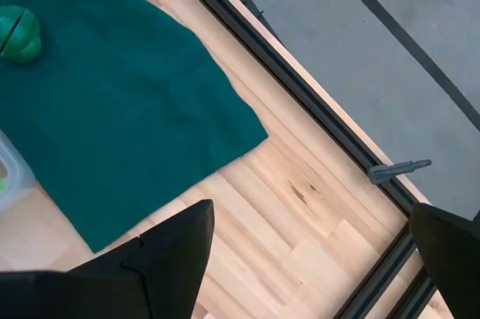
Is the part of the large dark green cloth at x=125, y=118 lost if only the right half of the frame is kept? Yes
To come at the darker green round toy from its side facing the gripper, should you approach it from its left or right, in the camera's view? Right
